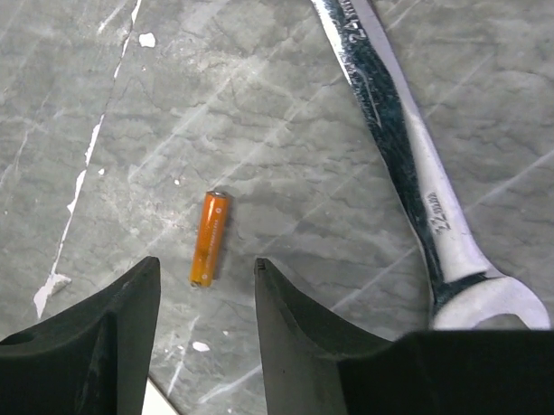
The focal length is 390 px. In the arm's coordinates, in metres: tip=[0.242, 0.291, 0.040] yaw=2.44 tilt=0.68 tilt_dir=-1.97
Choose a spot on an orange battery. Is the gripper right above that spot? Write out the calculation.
Orange battery: at (217, 201)
Spot straight below the gripper: (220, 245)
Gap right in the image ≈ -0.001 m
Gap up in the image ≈ 0.020 m
Image right, in the arm's axes = (cos(yaw), sin(yaw)) = (cos(2.44), sin(2.44)) = (-0.764, 0.645)
Image up, in the arm's axes = (-sin(yaw), cos(yaw)) = (-0.645, -0.764)
Move = gap right * image right + gap up * image up = -0.001 * (-0.764, 0.645) + 0.020 * (-0.645, -0.764) = (-0.012, -0.016) m
Goal = tip + move = (0.242, 0.291) + (-0.012, -0.016) = (0.230, 0.275) m
Distance to move = sqrt((-0.012)^2 + (-0.016)^2) = 0.02000 m
Lined up (within 0.02 m)? 0.02000 >= 0.02, so no
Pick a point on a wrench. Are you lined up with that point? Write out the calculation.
Wrench: at (477, 294)
Spot straight below the gripper: (220, 245)
Gap right in the image ≈ 0.103 m
Gap up in the image ≈ -0.012 m
Image right, in the arm's axes = (cos(yaw), sin(yaw)) = (cos(2.44), sin(2.44)) = (-0.764, 0.645)
Image up, in the arm's axes = (-sin(yaw), cos(yaw)) = (-0.645, -0.764)
Move = gap right * image right + gap up * image up = 0.103 * (-0.764, 0.645) + (-0.012) * (-0.645, -0.764) = (-0.071, 0.076) m
Goal = tip + move = (0.242, 0.291) + (-0.071, 0.076) = (0.171, 0.367) m
Distance to move = sqrt((-0.071)^2 + 0.076^2) = 0.104 m
Lined up (within 0.02 m)? 0.104 >= 0.02, so no
